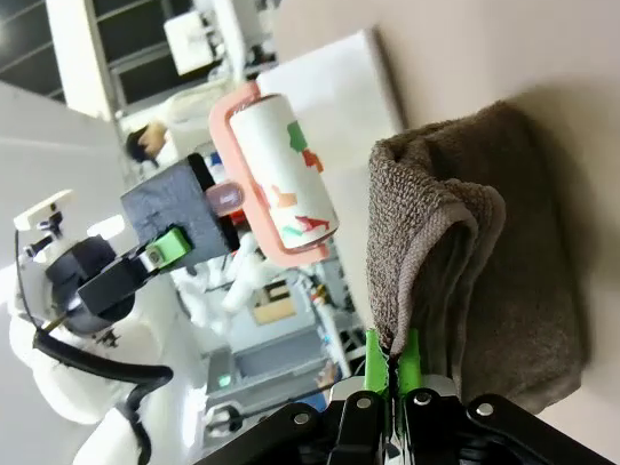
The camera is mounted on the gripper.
Point 207,226 sits deeper in the scene than point 507,17, by 15 cm.
Point 39,86 sits 461 cm from the camera.
The vector from point 77,72 to point 39,86 has a length of 57 cm.
Straight-line distance, point 72,7 to point 207,226: 613 cm.
From the viewpoint of this photo, point 111,203 is 458 cm away.
The z-distance from the camera to point 182,418 is 422 cm.
As the crow flies, point 182,418 to point 111,203 is 263 cm.
The camera depth at point 72,7 is 452 cm.
